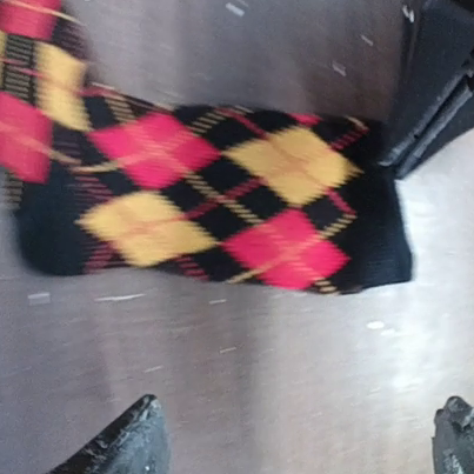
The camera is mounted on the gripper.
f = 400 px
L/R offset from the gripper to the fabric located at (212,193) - Left: 0.039 m.
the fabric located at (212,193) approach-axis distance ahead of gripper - 0.094 m.
